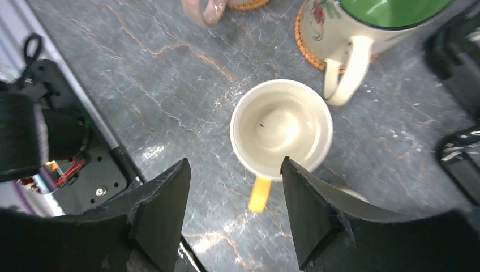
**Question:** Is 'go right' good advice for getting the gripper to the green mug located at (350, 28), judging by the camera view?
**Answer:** Yes.

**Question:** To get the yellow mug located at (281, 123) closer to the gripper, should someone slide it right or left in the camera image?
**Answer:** Left.

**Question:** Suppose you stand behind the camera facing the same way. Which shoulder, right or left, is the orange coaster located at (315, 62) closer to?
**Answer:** Right.

